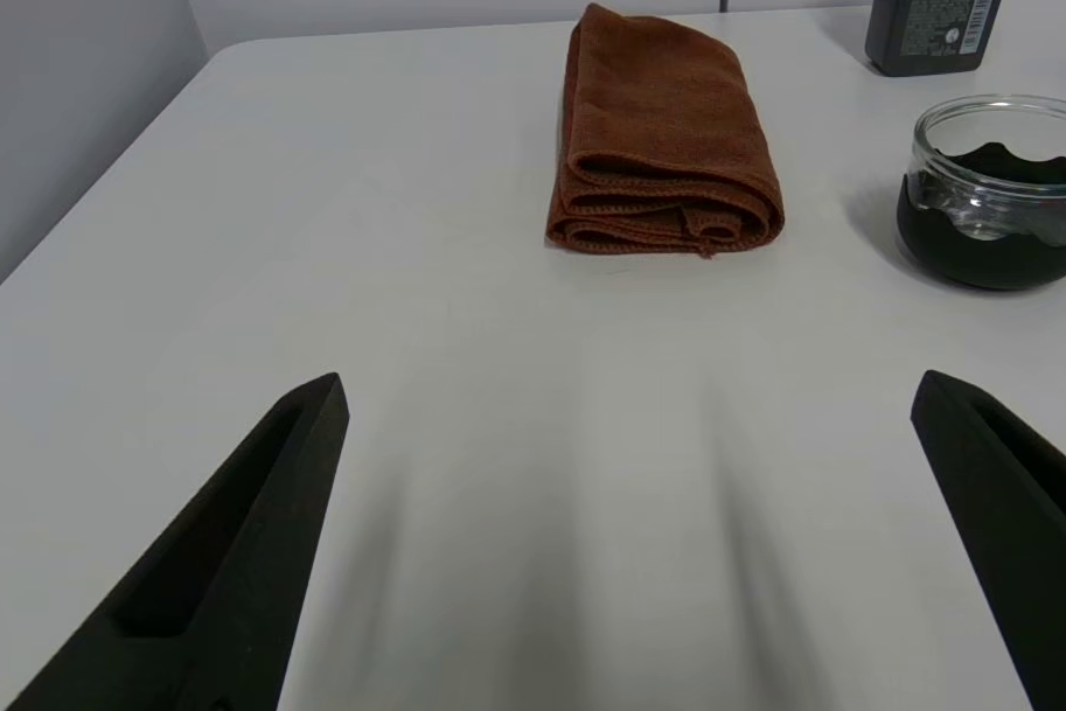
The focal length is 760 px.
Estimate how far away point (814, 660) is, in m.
0.19
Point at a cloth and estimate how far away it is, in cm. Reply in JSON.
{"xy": [668, 185], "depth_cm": 31.3}
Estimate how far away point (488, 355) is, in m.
0.28
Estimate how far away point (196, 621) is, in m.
0.07
